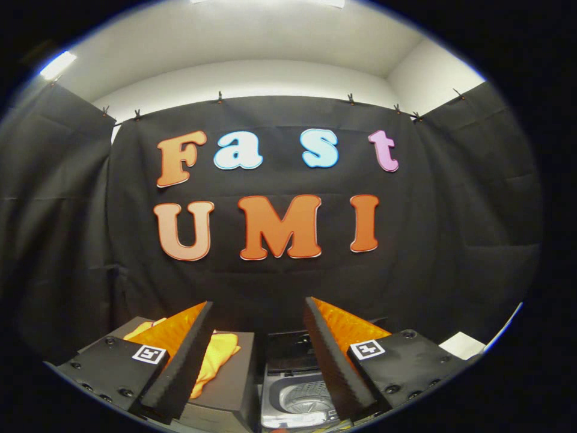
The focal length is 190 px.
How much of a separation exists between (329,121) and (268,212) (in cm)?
68.8

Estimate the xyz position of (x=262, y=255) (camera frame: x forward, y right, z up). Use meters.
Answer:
(0.842, -0.114, -0.198)

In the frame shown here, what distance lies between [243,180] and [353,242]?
0.628m

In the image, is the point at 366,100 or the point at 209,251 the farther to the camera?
the point at 366,100

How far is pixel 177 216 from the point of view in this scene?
794 mm

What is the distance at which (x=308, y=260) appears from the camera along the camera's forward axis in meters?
0.877

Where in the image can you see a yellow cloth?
(216, 359)

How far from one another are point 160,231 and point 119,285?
1.421ft

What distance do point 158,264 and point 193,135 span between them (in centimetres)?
78.9

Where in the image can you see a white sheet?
(461, 345)

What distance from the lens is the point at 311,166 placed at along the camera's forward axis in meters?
0.913

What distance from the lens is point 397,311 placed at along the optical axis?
94.7 centimetres

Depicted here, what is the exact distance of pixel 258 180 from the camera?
0.867 metres

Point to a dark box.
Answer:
(230,385)

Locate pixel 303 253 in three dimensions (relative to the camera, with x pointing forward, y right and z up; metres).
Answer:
(0.873, 0.073, -0.193)

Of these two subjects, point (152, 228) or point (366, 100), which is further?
point (366, 100)

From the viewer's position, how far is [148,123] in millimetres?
791

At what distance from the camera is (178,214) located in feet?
2.608

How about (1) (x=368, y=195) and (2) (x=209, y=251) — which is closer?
(2) (x=209, y=251)

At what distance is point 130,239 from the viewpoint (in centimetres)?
72.9

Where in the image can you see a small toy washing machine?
[297, 397]
